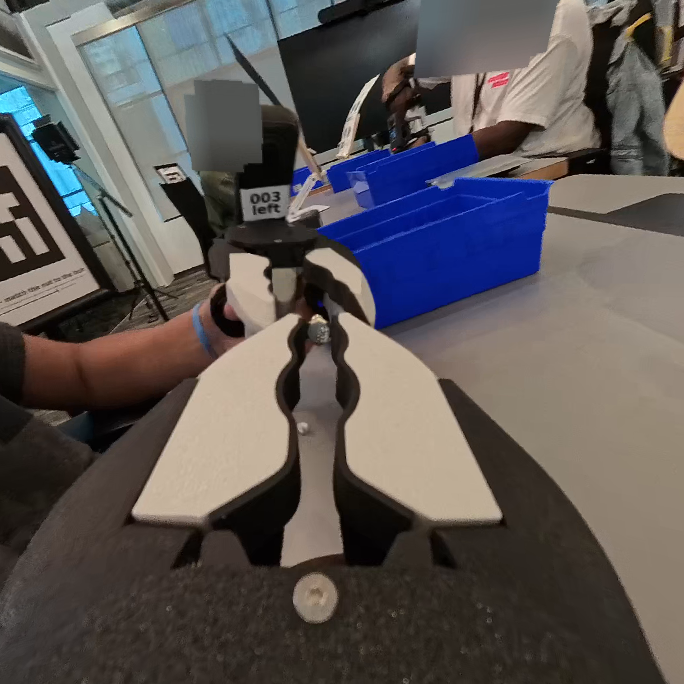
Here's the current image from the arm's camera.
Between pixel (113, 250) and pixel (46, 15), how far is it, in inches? approx 93.1 inches
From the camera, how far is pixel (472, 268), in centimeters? 43.2 centimeters from the camera.
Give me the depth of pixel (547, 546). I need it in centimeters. The camera is 6.1 centimeters from pixel (547, 546).
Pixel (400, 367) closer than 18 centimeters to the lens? yes
